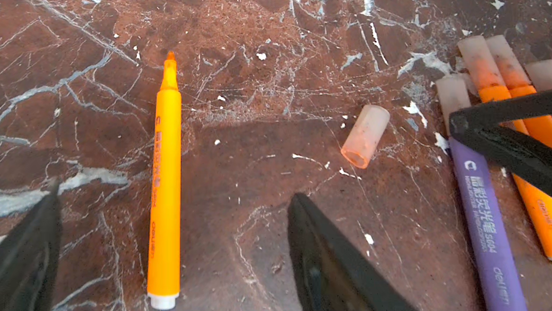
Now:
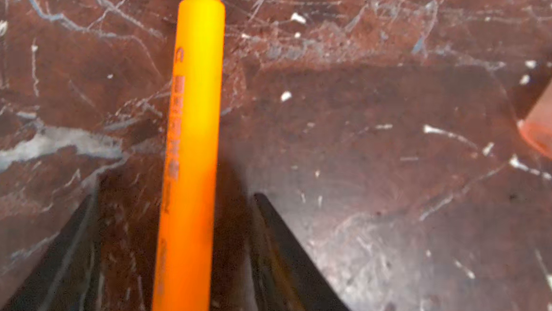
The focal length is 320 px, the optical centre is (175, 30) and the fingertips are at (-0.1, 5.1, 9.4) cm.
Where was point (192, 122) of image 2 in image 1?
[166, 156]
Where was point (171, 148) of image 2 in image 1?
[155, 171]
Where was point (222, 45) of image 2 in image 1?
[181, 115]
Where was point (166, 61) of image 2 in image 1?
[150, 125]
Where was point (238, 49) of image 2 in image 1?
[190, 117]
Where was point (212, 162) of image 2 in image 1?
[178, 180]
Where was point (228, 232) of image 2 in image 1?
[189, 222]
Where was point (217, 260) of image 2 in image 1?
[184, 238]
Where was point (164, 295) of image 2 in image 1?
[155, 254]
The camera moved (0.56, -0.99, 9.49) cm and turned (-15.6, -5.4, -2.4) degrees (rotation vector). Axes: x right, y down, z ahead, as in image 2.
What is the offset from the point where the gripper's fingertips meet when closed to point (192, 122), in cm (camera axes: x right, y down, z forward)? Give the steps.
In image 1: (166, 156)
Lens distortion: small, but non-square pixels can throw off triangulation
Estimated depth ~ 9.2 cm
Right of the camera ~ 0.5 cm
Down from the camera ~ 2.4 cm
From the fingertips = (right, down, depth) - fingertips = (0.5, 2.4, 9.2) - (-0.1, 5.1, 9.4) = (0.6, -2.7, -0.2) cm
If I closed now, would that point be between the fingertips? no
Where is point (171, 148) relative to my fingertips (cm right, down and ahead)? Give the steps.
In image 1: (155, 171)
Lens distortion: small, but non-square pixels can throw off triangulation
Estimated depth ~ 9.2 cm
Right of the camera ~ -0.1 cm
Down from the camera ~ 3.2 cm
From the fingertips = (right, down, depth) - fingertips = (-0.1, 3.2, 9.2) - (-0.1, 5.1, 9.4) = (0.0, -1.9, -0.2) cm
If I closed now, would that point be between the fingertips? maybe
